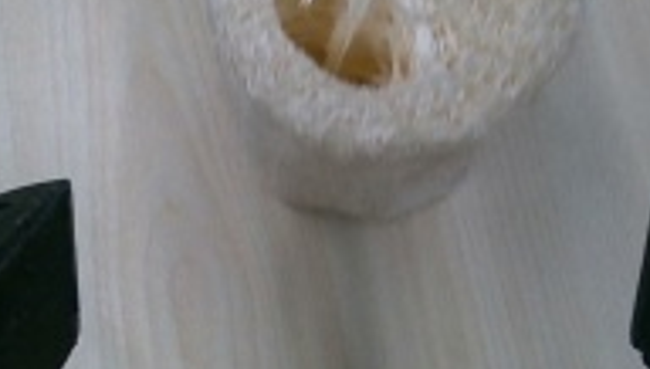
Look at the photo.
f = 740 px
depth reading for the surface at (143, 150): 7.3 inches
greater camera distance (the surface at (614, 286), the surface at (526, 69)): the surface at (614, 286)
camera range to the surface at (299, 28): 4.6 inches
